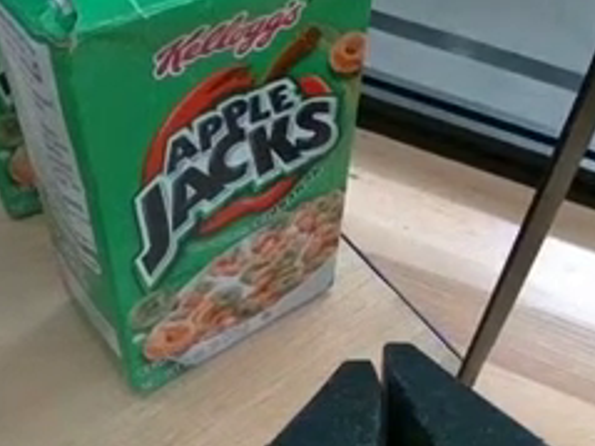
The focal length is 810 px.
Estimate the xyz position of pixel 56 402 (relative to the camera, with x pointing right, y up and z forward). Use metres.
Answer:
(-0.066, -0.049, 0.222)

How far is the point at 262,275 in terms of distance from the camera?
22.0 centimetres

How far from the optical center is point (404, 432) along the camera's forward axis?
3.37 inches

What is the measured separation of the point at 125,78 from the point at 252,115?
3.6cm

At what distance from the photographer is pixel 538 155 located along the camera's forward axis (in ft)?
1.143

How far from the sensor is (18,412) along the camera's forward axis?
0.220 meters

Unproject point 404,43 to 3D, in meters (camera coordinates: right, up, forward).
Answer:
(0.233, 0.390, 1.795)

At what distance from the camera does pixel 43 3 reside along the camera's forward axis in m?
0.139

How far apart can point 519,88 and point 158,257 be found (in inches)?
64.16

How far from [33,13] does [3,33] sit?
0.76 inches

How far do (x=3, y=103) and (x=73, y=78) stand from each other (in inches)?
4.22

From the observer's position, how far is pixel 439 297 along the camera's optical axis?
12.25 inches

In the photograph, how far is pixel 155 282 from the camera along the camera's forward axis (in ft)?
0.635

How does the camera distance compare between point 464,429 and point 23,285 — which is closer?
point 464,429

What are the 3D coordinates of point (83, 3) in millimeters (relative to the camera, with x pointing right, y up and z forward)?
(-36, 37, 138)

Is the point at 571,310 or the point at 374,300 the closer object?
the point at 374,300

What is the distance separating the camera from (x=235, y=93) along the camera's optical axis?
170mm

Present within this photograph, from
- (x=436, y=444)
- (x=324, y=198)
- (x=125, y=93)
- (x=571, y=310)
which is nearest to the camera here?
(x=436, y=444)

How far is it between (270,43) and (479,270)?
182 mm

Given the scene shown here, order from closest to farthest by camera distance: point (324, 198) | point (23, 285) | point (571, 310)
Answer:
point (324, 198) → point (23, 285) → point (571, 310)

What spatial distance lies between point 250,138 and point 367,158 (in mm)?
184

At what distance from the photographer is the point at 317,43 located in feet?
0.576

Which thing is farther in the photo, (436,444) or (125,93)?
(125,93)
